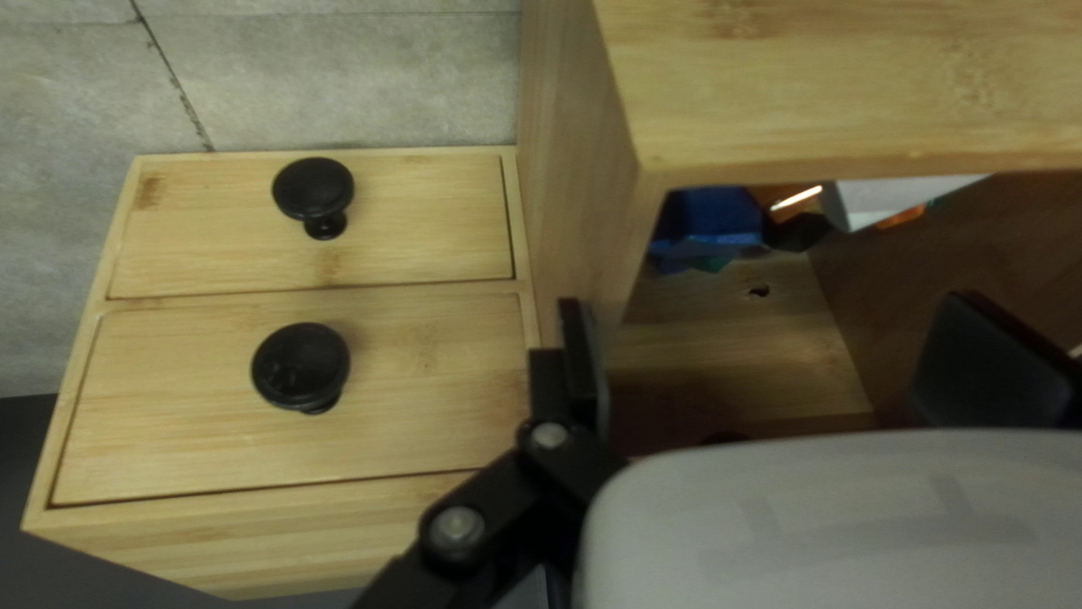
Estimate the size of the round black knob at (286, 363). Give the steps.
Actual span: about 3.0 cm
Edges: (254, 356), (347, 376)
Span in the image = sqrt((347 - 254)^2 + (376 - 356)^2) = 95 px
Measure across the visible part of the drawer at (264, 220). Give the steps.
Actual span: about 15.6 cm
Edges: (124, 227), (506, 209)
Span in the image = sqrt((506 - 124)^2 + (227 - 209)^2) = 382 px
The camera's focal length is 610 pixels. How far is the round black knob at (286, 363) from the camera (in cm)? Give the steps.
Distance = focal length * actual span / span in the image = 610 * 3.0 / 95 = 19.3 cm
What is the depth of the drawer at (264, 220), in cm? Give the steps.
Distance = focal length * actual span / span in the image = 610 * 15.6 / 382 = 24.9 cm
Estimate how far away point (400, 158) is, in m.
0.279
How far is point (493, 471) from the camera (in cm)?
10.9
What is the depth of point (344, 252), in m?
0.249
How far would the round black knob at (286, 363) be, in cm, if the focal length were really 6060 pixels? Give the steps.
Distance = focal length * actual span / span in the image = 6060 * 3.0 / 95 = 191.4 cm
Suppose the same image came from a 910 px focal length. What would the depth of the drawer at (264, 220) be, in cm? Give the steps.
Distance = focal length * actual span / span in the image = 910 * 15.6 / 382 = 37.2 cm
